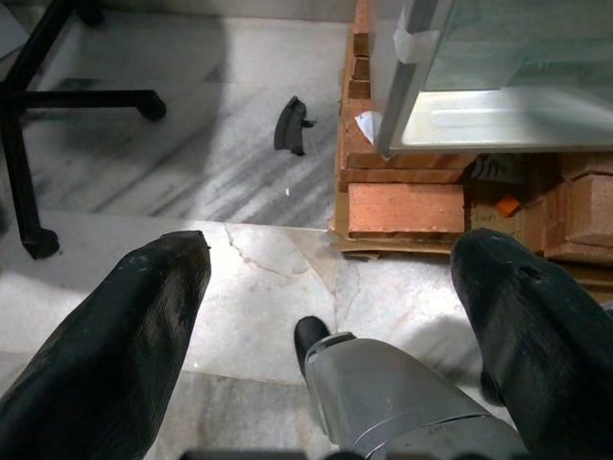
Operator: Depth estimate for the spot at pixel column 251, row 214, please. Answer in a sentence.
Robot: The camera sees the spot at pixel column 251, row 214 at a depth of 30.7 inches.
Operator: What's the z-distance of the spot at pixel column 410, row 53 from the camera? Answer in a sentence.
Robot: In this image, the depth of the spot at pixel column 410, row 53 is roughly 13.5 inches.
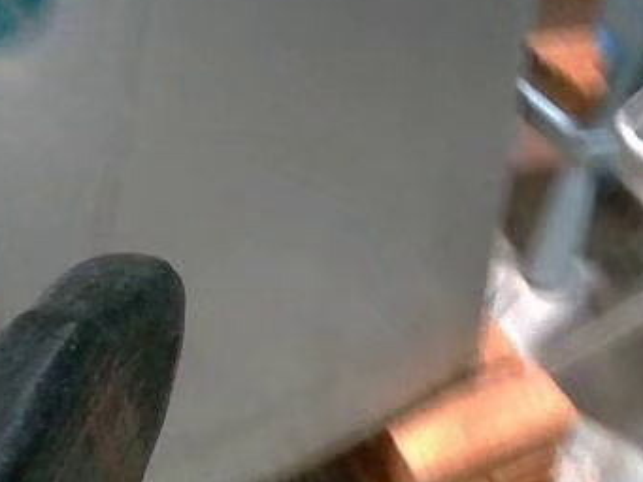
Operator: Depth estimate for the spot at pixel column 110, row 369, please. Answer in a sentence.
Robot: The camera sees the spot at pixel column 110, row 369 at a depth of 3.0 inches.
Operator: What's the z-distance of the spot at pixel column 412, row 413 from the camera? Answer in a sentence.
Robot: In this image, the depth of the spot at pixel column 412, row 413 is roughly 32.8 inches.
